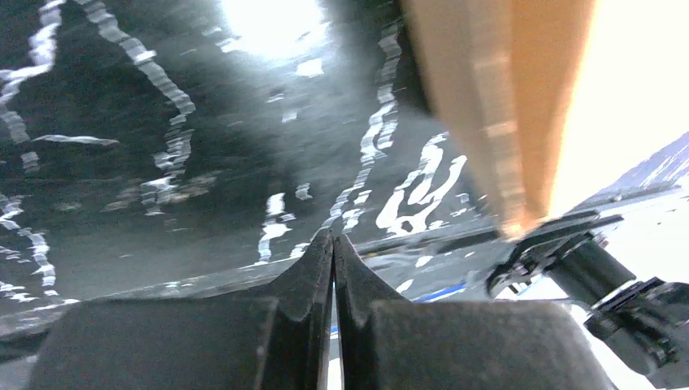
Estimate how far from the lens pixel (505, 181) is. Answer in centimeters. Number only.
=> 11.3
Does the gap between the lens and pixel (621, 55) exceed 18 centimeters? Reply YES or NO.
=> NO
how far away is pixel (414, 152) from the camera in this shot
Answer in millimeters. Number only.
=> 163
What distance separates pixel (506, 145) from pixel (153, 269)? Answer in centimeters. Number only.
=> 13.5
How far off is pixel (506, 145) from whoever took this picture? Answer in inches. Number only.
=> 4.1
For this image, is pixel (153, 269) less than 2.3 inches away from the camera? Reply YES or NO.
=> NO
